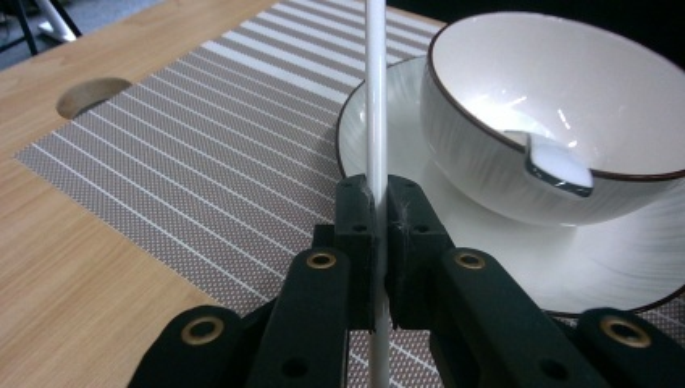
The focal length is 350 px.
Does the camera see the spot at (37, 290) at a greater distance than the bowl seen at (558, 104)? Write 1 for yes and 0 for no.
0
Quick one: depth of the spot at (162, 54)? In centimetres, please.
~28.1cm
depth of the spot at (12, 152)
In centimetres, please.
~20.8cm
Please tell me whether the spot at (78, 65) or the spot at (270, 291) is farther from the camera.
the spot at (78, 65)
The spot at (155, 157) is how far from the bowl seen at (558, 104)? In centimetres, please.
~22.8cm
depth from camera for the spot at (458, 89)
In centimetres, please.
~17.8cm
how far away is the spot at (155, 157) from the camera in this shot
In centimetres, please.
~20.9cm
